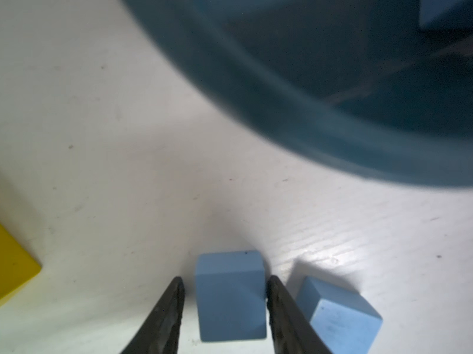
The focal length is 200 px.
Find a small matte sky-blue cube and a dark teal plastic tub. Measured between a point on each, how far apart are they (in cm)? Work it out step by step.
Small matte sky-blue cube: at (230, 273), depth ≈ 8.4 cm
Dark teal plastic tub: at (332, 76), depth ≈ 8.0 cm
Difference in the image plane ≈ 8.7 cm
Depth difference = 8.4 - 8.0 = 0.4 cm
Distance = sqrt(difference in the image plane^2 + depth difference^2) = sqrt(8.7^2 + 0.4^2) = 8.7 cm
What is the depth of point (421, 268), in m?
0.093
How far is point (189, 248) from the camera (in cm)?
9.4
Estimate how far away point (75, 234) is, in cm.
9.3
